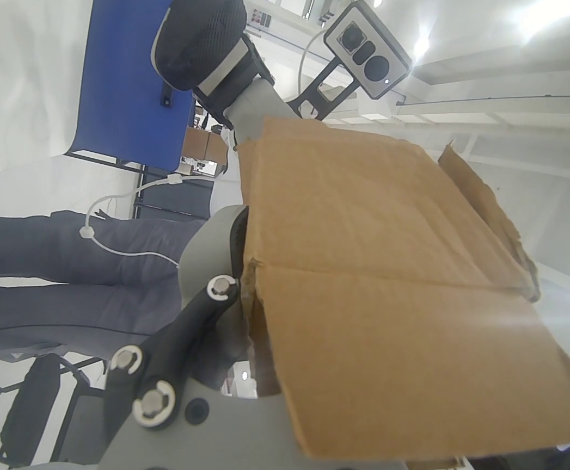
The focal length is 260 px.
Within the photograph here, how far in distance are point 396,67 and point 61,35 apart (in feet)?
1.424

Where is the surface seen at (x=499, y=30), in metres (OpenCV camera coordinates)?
(3.125, -2.957, 3.675)

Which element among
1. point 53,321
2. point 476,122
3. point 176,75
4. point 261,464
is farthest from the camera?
point 476,122

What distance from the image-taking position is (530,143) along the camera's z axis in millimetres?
4087

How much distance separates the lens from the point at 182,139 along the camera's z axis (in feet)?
1.852

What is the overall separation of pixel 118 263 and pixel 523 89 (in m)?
5.577

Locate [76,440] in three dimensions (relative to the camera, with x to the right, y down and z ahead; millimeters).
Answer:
(-994, 997, 1088)

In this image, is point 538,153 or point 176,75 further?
point 538,153

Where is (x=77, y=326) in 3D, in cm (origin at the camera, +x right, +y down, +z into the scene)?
(-51.6, 22.9, 58.4)

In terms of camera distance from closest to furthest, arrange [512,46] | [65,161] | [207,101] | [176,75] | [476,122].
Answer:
[176,75], [207,101], [65,161], [512,46], [476,122]

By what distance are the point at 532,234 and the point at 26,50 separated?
18.262 feet

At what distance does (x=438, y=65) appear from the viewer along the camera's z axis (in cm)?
468.5

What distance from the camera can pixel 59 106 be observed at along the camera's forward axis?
0.348 m

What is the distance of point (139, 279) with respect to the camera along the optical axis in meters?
0.675

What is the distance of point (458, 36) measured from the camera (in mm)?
4125

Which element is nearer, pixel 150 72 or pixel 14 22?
pixel 14 22

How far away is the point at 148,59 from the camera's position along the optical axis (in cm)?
46.6

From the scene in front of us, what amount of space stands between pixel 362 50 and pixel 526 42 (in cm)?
535.6

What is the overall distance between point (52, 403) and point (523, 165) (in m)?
6.031

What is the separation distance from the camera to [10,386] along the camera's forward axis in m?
1.257

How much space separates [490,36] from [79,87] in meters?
5.537

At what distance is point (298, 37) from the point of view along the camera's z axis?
5011 mm
